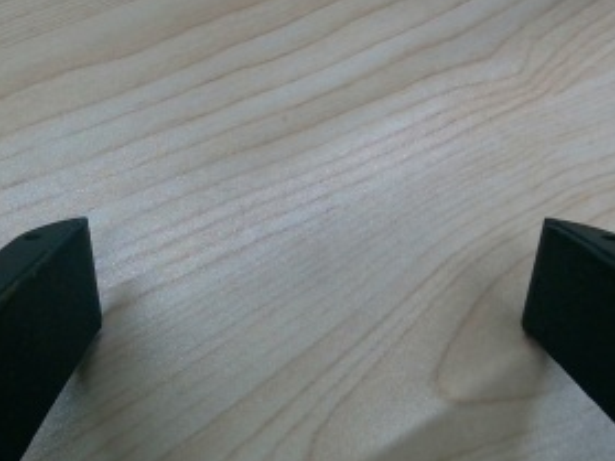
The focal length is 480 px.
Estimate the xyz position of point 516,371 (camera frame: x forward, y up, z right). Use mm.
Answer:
(119, -34, 50)

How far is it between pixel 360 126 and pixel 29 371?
0.366ft

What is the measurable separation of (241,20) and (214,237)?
3.31 inches

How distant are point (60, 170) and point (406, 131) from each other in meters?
0.10

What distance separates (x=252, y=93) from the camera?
0.498 feet

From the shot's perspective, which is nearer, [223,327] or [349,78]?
[223,327]

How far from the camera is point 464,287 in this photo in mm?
127

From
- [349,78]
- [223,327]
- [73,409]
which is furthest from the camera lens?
[349,78]

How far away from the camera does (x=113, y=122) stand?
143 mm

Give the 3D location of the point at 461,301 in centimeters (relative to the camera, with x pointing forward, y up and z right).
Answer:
(12.6, -1.8, 3.9)

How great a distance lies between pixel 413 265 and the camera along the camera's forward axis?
0.13 m

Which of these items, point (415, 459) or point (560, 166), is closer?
point (415, 459)

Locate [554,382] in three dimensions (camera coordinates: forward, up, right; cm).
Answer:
(11.8, -3.7, 5.9)

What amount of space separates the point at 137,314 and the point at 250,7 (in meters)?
0.12

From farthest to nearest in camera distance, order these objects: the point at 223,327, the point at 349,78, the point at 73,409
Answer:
the point at 349,78, the point at 223,327, the point at 73,409

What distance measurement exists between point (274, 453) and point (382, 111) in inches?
4.07

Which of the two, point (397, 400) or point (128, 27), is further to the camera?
point (128, 27)

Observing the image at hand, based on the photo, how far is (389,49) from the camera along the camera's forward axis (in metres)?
0.17

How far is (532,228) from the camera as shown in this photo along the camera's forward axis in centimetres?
13.8

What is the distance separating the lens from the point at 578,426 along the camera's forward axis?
0.12 metres

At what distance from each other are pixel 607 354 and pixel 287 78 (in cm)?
11.6

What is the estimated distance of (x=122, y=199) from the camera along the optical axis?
0.432ft

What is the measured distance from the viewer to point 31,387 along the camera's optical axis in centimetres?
7.1
